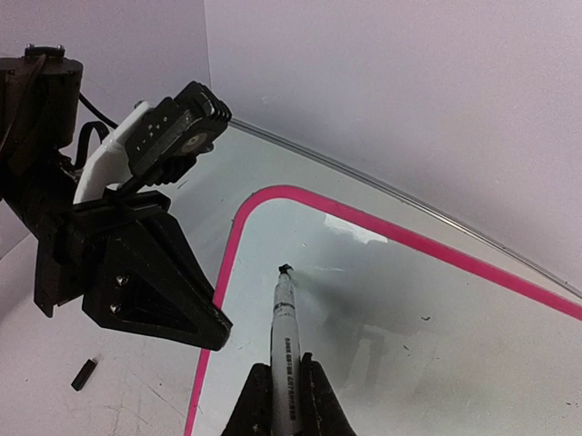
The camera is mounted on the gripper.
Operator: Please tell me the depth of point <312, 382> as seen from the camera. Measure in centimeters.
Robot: Around 7.5 centimeters.
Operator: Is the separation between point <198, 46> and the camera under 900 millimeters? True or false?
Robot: True.
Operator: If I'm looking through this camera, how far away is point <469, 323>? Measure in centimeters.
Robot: 11.3 centimeters, roughly.
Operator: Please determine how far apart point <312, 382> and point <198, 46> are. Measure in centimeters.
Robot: 70.1 centimeters or so.
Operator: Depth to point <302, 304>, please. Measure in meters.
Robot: Roughly 0.143 meters.
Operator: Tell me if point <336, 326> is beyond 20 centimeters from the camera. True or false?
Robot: False.
